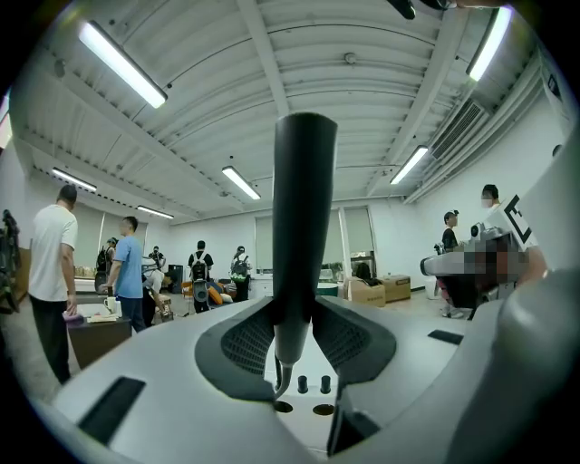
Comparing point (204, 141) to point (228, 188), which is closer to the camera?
point (204, 141)

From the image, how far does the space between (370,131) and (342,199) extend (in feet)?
6.710

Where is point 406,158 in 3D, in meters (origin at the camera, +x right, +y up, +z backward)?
(2.185, 1.413, -1.959)

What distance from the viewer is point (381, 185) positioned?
3.030 meters

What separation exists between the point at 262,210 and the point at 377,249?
3.449 meters

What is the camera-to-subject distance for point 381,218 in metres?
3.410

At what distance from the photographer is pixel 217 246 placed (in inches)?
158.63

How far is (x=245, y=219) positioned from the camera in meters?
4.090

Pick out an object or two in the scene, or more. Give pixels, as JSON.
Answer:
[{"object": "handle", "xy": [304, 236]}, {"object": "knobs", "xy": [304, 385]}]

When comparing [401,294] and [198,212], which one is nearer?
[401,294]

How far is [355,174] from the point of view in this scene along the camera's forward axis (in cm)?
269.8

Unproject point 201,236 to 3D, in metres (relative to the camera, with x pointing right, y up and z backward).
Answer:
(-3.043, -0.163, -4.146)

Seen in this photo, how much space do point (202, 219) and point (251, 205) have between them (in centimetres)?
201.0

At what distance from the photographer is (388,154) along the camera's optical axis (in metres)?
1.933

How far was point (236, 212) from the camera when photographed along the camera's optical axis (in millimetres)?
3967

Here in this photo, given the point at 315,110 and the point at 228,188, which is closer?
the point at 315,110

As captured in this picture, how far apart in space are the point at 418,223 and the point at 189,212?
272.39 inches

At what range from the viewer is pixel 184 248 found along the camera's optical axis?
4.120 m
